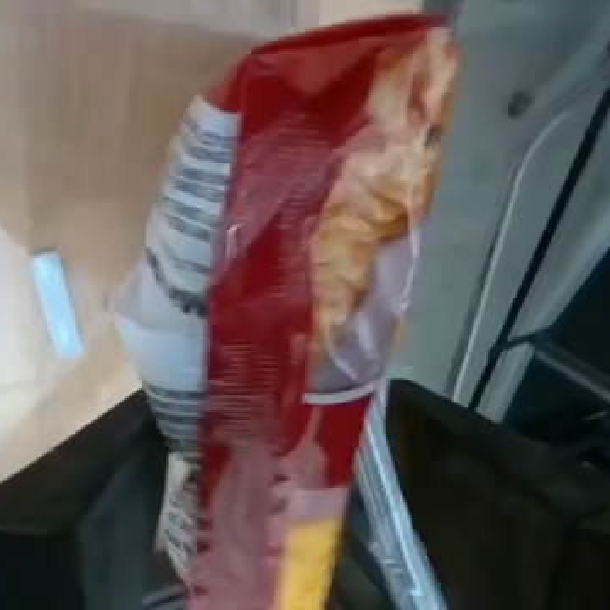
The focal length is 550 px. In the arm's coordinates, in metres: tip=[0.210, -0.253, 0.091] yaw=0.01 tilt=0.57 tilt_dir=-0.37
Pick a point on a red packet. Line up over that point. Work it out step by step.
Red packet: at (300, 290)
Going straight down, the gripper lands at: (113, 241)
Error right in the image ~ -0.008 m, after correcting for the viewing angle (in raw pixels, the point is right of the landing spot)
Error up in the image ~ 0.035 m, after correcting for the viewing angle (in raw pixels, the point is below the landing spot)
Image right, in the arm's axes = (cos(yaw), sin(yaw)) = (cos(0.01), sin(0.01)) = (1.000, 0.010)
Image up, in the arm's axes = (-sin(yaw), cos(yaw)) = (-0.010, 1.000)
Move = error right * image right + error up * image up = -0.008 * (1.000, 0.010) + 0.035 * (-0.010, 1.000) = (-0.008, 0.035) m
New position = tip + move = (0.210, -0.253) + (-0.008, 0.035) = (0.202, -0.218) m
Length of the move = sqrt((-0.008)**2 + 0.035**2) = 0.036 m
Lined up before moving (within 0.02 m)? 0.036 >= 0.02, so no
